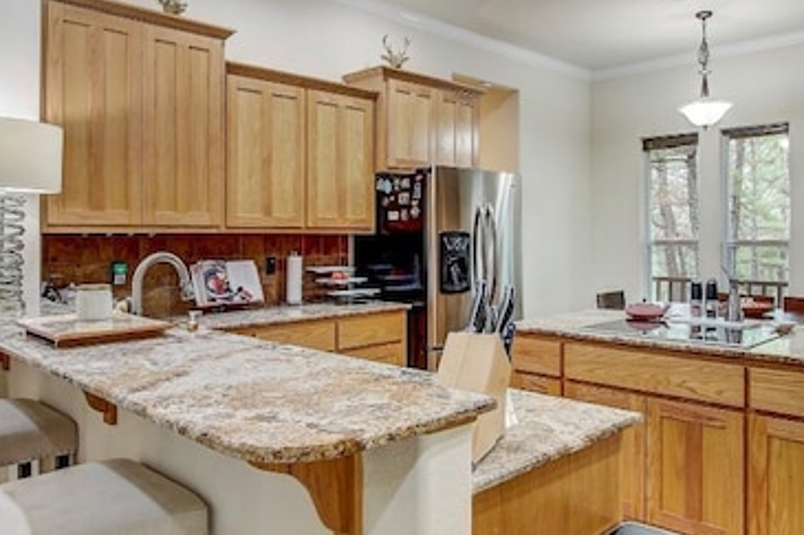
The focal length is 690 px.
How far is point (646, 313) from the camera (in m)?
3.354
